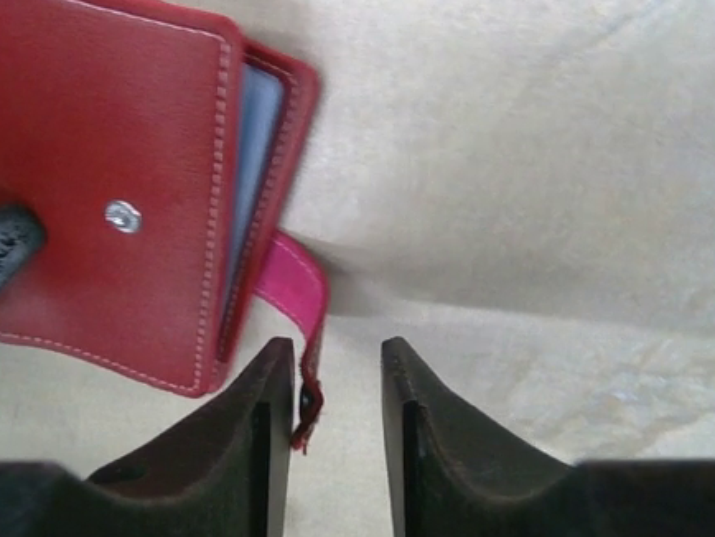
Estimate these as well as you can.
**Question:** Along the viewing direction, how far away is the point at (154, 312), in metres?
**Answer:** 0.163 metres

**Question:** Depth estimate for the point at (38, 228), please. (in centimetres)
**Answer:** 15.7 centimetres

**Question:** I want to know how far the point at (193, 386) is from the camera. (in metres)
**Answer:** 0.175 metres

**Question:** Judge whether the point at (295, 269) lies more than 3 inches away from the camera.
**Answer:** Yes

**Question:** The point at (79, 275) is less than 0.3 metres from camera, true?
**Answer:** Yes

